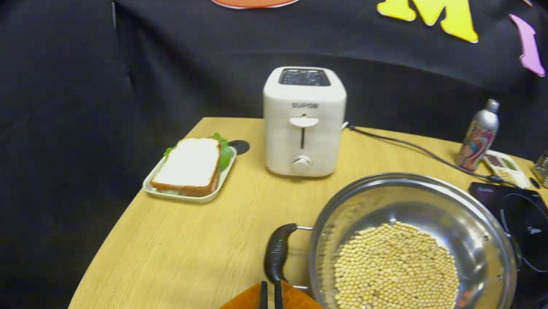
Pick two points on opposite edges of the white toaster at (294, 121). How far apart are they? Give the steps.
Real size ~ 11.3 cm
Opposite edges: (264, 121), (343, 121)
Size in pixels = 343 - 264 = 79 px
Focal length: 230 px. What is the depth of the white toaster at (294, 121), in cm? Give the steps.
Depth = focal length * real size / size in pixels = 230 * 11.3 / 79 = 32.9 cm
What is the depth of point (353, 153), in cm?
45.7
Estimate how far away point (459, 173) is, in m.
0.400
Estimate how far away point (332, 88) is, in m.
0.316
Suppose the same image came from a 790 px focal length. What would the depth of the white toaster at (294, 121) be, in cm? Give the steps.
Depth = focal length * real size / size in pixels = 790 * 11.3 / 79 = 113.0 cm
